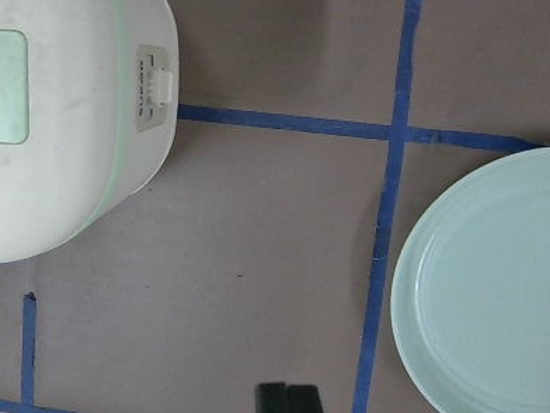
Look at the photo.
How far off is the spot at (418,410) from whoever took this picture? Round it. Use a full sentence.

From the lens, the spot at (418,410) is about 18 in away.

Determine whether the spot at (138,184) is positioned at a distance of less than 31 in from the camera.

Yes

Estimate the distance between the camera and the spot at (504,170). Round it. Use a full sentence.

The spot at (504,170) appears at a camera distance of 16 in.

How much distance separates the camera from the spot at (59,319)? Round it. Use a full sentence.

Relative to the camera, the spot at (59,319) sits at a depth of 19 in.

Estimate the camera's range to the spot at (10,290). Round it. Use a full sentence.

Relative to the camera, the spot at (10,290) sits at a depth of 19 in.

In this picture, how far from the camera is the spot at (336,96)? Round it. Use a full sentence.

From the viewpoint of this photo, the spot at (336,96) is 17 in away.

Please determine how far apart the spot at (418,410) and the spot at (59,319) are. Round it. Reply in plain English.

Straight-line distance, the spot at (418,410) to the spot at (59,319): 11 in.

How far does the camera sit from the spot at (368,347)? Round it. Tell me briefly.

The spot at (368,347) sits 18 in from the camera.

